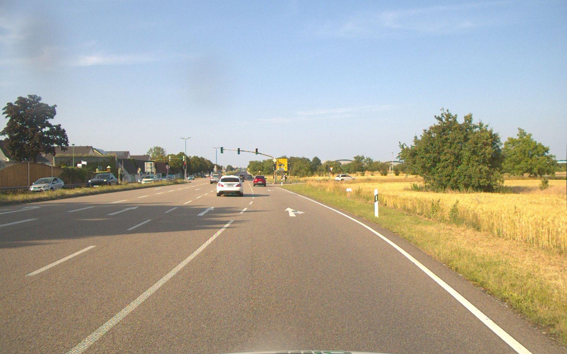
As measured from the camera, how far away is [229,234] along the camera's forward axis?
12.4 m

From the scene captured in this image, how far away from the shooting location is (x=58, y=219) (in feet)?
52.3

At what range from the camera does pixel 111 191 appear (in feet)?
127

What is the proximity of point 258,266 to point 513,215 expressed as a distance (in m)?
8.18

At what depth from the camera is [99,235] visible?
1166 centimetres

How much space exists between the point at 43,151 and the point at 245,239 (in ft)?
194

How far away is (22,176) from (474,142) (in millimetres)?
43144

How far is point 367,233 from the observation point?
42.1ft

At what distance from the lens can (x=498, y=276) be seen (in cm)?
764

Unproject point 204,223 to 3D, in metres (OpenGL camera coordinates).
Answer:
(-2.64, -1.48, -15.06)

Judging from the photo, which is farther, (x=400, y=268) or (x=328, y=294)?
(x=400, y=268)

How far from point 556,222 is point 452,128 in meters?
22.5

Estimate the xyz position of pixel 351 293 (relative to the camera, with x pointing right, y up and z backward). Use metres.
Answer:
(0.83, -1.49, -6.26)

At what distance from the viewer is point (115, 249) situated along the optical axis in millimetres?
9657

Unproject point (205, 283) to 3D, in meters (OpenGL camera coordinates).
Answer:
(-1.16, -1.47, -6.73)

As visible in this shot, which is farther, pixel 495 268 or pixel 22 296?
pixel 495 268

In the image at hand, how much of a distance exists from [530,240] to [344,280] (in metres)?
6.76

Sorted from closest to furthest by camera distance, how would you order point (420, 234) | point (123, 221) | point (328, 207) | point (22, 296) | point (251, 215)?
point (22, 296), point (420, 234), point (123, 221), point (251, 215), point (328, 207)

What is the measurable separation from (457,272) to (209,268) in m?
4.10

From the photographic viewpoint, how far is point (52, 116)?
210ft

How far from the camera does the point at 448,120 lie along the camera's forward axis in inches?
1318

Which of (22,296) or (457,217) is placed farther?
(457,217)

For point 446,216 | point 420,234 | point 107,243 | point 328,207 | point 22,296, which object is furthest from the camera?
point 328,207
